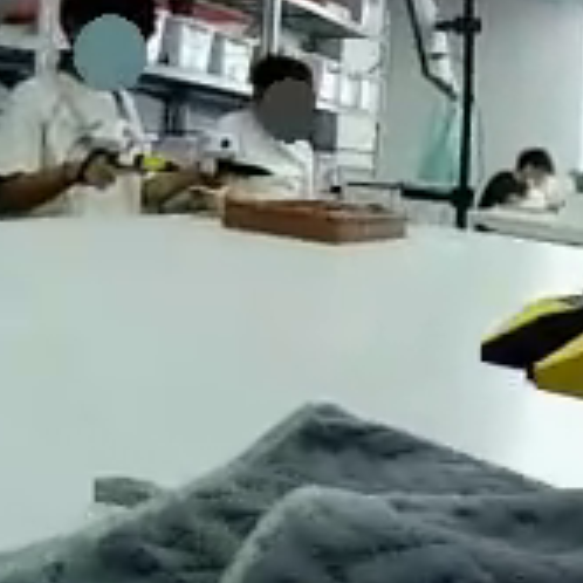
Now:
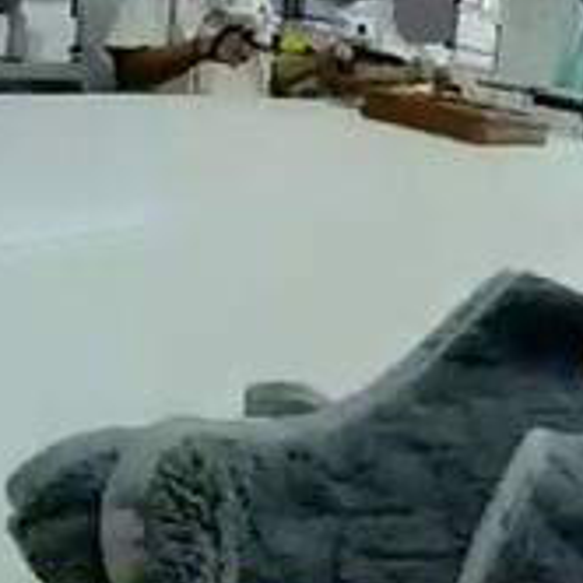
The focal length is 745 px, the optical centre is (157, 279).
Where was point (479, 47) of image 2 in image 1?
[358, 147]
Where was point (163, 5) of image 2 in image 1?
[35, 131]
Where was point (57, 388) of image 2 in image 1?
out of view
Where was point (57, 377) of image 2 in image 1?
out of view
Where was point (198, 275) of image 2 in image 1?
[34, 372]
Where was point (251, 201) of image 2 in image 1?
[95, 310]
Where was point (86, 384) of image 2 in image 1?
out of view
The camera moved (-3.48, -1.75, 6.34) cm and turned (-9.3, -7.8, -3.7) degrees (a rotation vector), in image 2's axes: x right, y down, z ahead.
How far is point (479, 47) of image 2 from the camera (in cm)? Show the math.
Same point in image 1: (358, 147)
Lens distortion: too large to triangulate
Depth ≈ 449.6 cm
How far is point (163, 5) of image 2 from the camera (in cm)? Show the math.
Same point in image 1: (35, 131)
Lens distortion: too large to triangulate
Depth ≈ 156.0 cm
